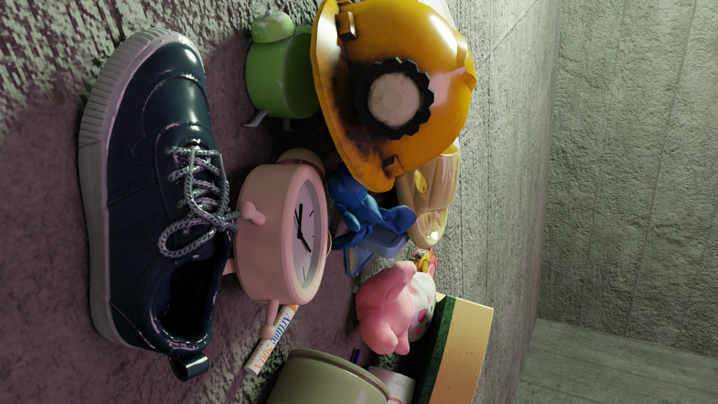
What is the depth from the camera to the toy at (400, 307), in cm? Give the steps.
Edges: (400, 260), (400, 355)
Physical span across the view ~ 14.7 cm
Apparent span = 355 - 260 = 95 px
Focal length ~ 510 px
Depth = focal length * physical span / apparent span = 510 * 14.7 / 95 = 78.9 cm
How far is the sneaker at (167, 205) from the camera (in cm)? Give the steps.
Edges: (151, 28), (180, 381)
Physical span across the view ~ 24.3 cm
Apparent span = sqrt((180 - 151)**2 + (381 - 28)**2) = 354 px
Depth = focal length * physical span / apparent span = 510 * 24.3 / 354 = 35.0 cm
